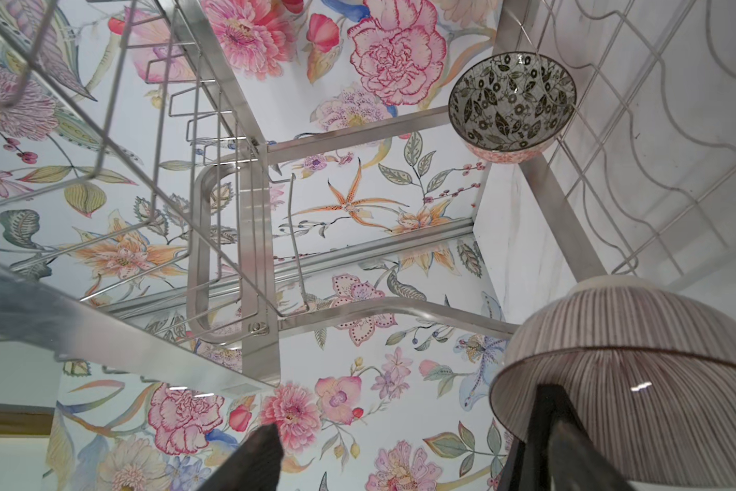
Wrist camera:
In this wrist-cam shot, is the bowl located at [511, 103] on the left or the right side of the fingers? Format: JSON
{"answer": "right"}
I'm the arm. In my wrist camera, how far is the bowl above or below where I'm pointing in mm? Format: JSON Positive means down.
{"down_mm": -53}
how far do the fingers have to go forward to get to the bowl
Report lengths in mm. Format: JSON
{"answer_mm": 337}
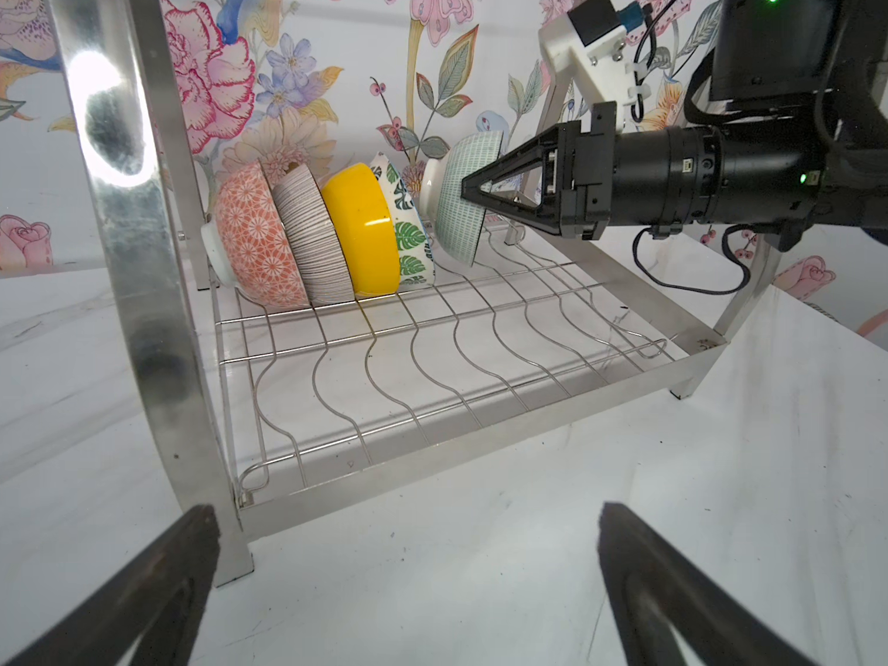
In this wrist-cam shot, is the pink patterned bowl located at [248, 225] on the left or the right side of the fingers? Format: JSON
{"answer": "left"}
I'm the arm. In my wrist camera, how far is the pink patterned bowl located at [248, 225] above or below where I'm pointing in mm? Format: JSON Count down as positive.
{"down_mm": -14}
how far do the fingers have to go forward to get to the pink patterned bowl located at [248, 225]
Report lengths in mm. Format: JSON
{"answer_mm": 199}
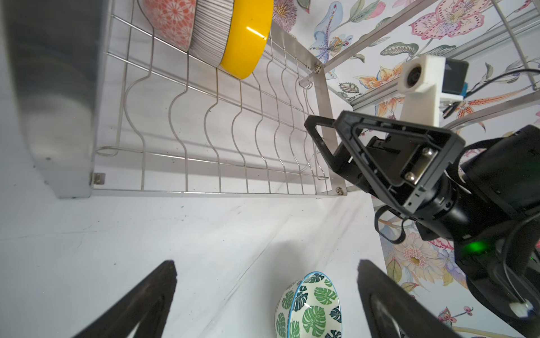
In this wrist-cam shot, is the green leaf-print bowl located at [308, 311] on the left or the right side of the fingers? Format: JSON
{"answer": "right"}
I'm the arm. In my wrist camera, how far is the yellow bowl located at [252, 13] above or below where I'm pointing in mm? Format: JSON Use signs: + is down.
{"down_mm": -131}
how far do the fingers have to go forward to get to the yellow bowl located at [252, 13]
Report lengths in mm. Format: JSON
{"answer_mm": 181}
